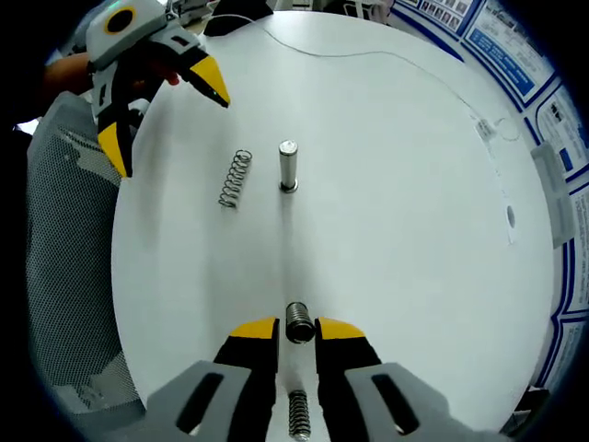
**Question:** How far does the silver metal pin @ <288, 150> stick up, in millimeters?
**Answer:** Roughly 59 mm

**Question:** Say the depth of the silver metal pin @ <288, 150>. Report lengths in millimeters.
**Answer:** Roughly 110 mm

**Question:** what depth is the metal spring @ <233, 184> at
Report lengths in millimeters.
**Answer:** Roughly 165 mm

